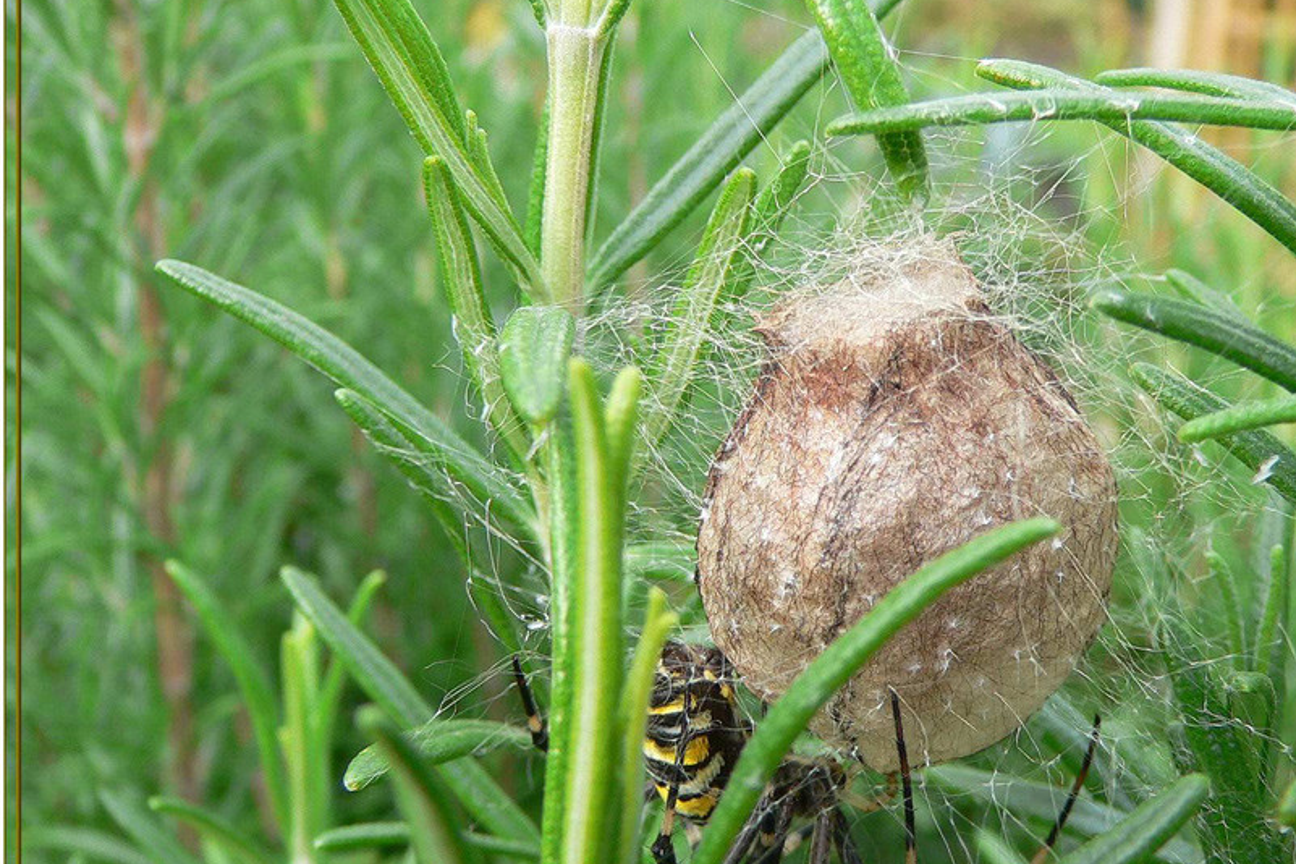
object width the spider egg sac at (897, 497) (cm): 2
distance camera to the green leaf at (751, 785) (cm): 7
